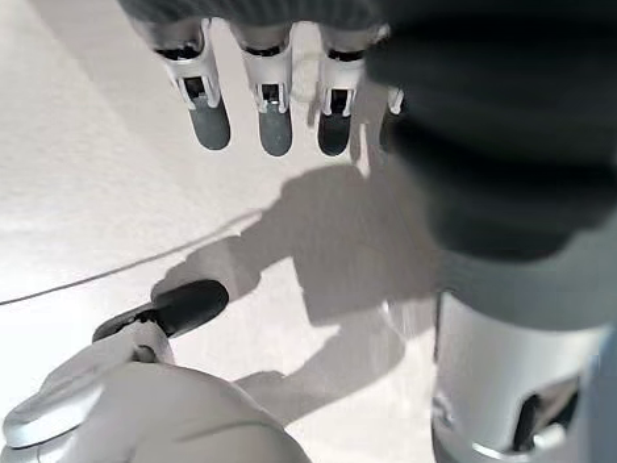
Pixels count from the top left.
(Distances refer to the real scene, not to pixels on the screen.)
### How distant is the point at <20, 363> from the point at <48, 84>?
38.8 centimeters

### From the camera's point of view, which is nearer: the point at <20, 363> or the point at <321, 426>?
the point at <20, 363>

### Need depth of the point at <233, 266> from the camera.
64.1 centimeters

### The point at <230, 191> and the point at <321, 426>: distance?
42.2 centimeters

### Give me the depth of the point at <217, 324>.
62.8 centimeters

